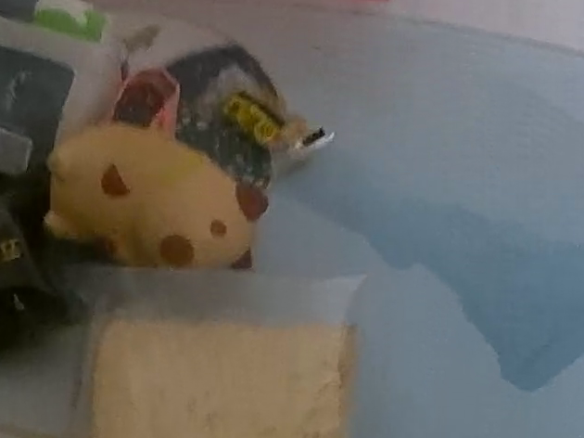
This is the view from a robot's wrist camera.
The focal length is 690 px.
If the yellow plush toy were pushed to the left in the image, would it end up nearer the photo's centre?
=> no
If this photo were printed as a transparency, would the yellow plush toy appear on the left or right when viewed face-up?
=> left
